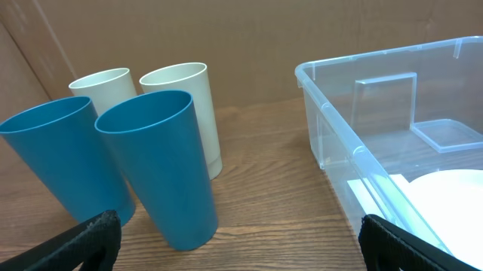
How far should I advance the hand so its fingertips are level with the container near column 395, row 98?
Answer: 31.5 cm.
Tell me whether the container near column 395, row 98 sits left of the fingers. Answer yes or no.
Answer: No.
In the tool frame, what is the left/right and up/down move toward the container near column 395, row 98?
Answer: 25.0 cm right / 4.7 cm down.
